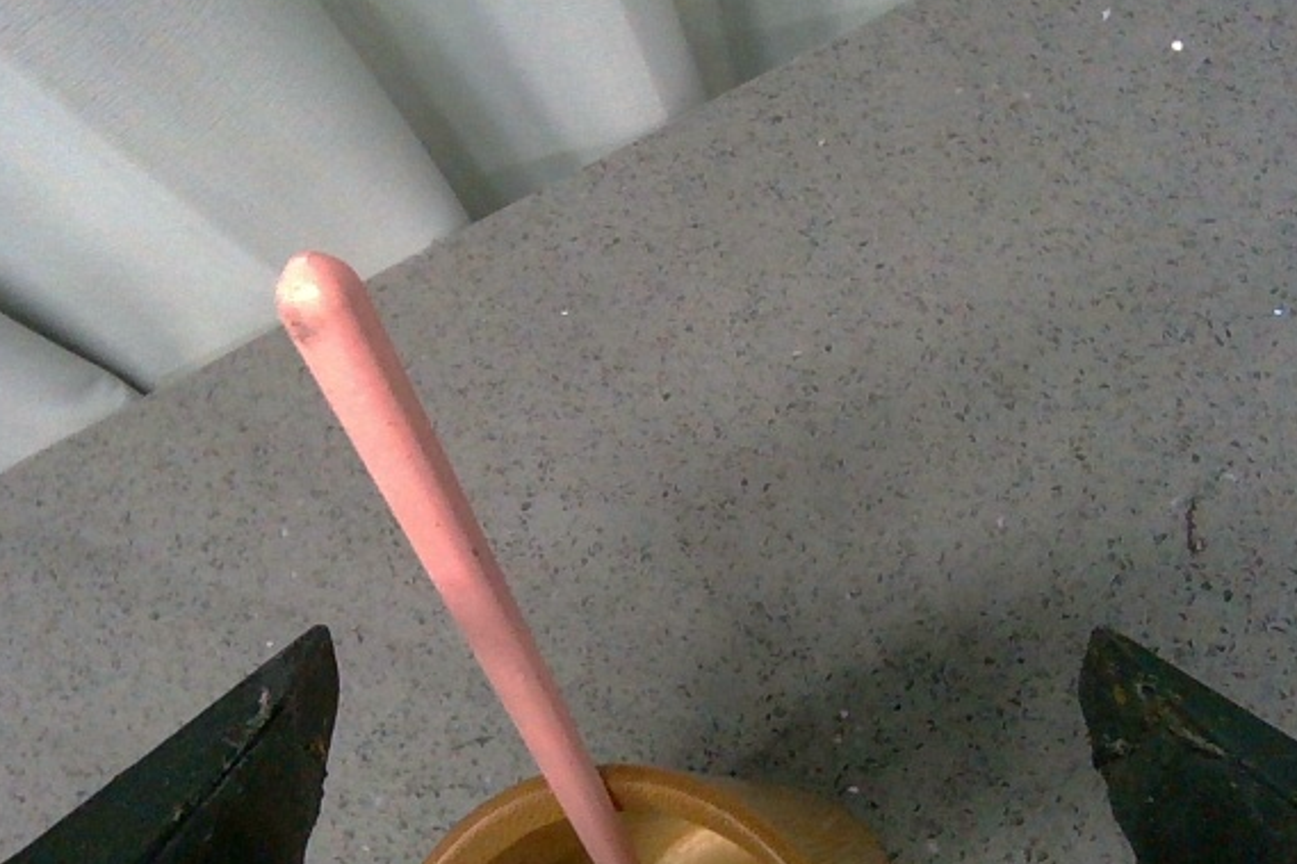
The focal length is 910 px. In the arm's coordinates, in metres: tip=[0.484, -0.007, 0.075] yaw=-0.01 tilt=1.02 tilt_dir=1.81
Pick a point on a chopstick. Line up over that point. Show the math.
Chopstick: at (457, 552)
Where the gripper would land: (871, 791)
Offset right in the picture ≈ -0.023 m
Offset up in the picture ≈ 0.011 m
Picture right, in the arm's axes = (cos(yaw), sin(yaw)) = (cos(-0.01), sin(-0.01)) = (1.000, -0.010)
Picture up, in the arm's axes = (-sin(yaw), cos(yaw)) = (0.010, 1.000)
Move = offset right × picture right + offset up × picture up = -0.023 × (1.000, -0.010) + 0.011 × (0.010, 1.000) = (-0.023, 0.011) m
Goal = tip + move = (0.484, -0.007) + (-0.023, 0.011) = (0.461, 0.004) m
Length of the move = √((-0.023)² + 0.011²) = 0.025 m
Lined up before moving (within 0.02 m)? 0.025 ≥ 0.02, so no
